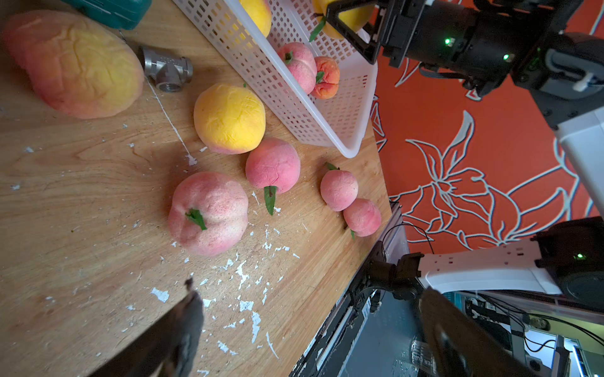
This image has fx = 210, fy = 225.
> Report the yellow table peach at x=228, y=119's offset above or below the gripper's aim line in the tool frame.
4.7 cm up
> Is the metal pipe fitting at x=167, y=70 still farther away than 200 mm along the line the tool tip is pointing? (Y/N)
N
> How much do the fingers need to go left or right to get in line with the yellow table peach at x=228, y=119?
7.4 cm to the left
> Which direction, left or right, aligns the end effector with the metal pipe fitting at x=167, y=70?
left
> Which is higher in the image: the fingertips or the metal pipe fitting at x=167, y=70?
the metal pipe fitting at x=167, y=70
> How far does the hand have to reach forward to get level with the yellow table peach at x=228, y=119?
around 14.7 cm
